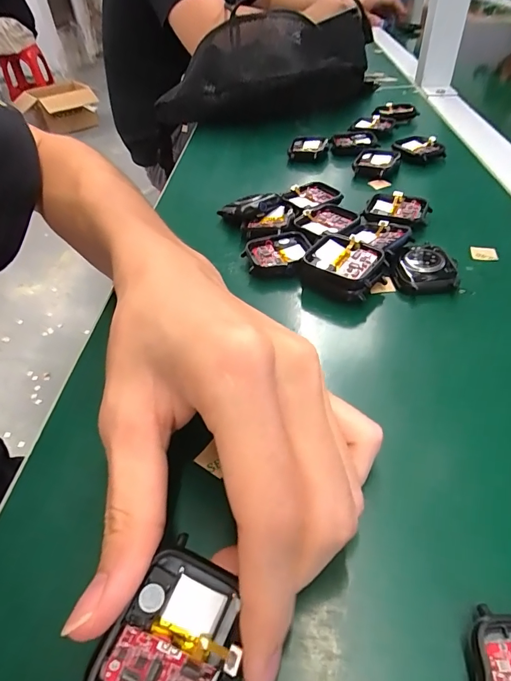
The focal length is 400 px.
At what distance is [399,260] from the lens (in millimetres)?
256

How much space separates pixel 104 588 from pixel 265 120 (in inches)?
19.82

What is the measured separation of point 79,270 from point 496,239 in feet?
5.374

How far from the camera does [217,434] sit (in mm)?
115

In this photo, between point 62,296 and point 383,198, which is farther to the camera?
point 62,296

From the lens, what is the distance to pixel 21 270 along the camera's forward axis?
1667 millimetres

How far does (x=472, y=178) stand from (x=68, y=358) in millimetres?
1258

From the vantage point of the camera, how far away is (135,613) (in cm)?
11.6

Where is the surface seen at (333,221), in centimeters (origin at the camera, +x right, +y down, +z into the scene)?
(5.8, -9.0, 30.3)

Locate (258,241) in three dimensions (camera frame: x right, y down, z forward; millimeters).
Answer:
(2, -70, 285)

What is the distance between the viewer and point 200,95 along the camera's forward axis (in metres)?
0.482

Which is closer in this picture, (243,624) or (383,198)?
(243,624)

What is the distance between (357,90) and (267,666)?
626 millimetres

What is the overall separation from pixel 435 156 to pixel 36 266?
5.625 feet

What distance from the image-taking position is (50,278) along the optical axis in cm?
164.0

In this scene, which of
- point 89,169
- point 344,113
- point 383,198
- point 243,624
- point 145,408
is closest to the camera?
point 243,624

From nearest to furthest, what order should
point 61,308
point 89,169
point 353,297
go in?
point 353,297 < point 89,169 < point 61,308

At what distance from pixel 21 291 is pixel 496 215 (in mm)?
1671

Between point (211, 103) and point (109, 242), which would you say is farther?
point (211, 103)

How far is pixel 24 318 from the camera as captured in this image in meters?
1.433

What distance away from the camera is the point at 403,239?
261 millimetres

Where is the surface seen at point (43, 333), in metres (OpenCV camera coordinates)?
(-0.725, -0.022, 1.377)

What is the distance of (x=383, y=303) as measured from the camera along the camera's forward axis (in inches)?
9.70
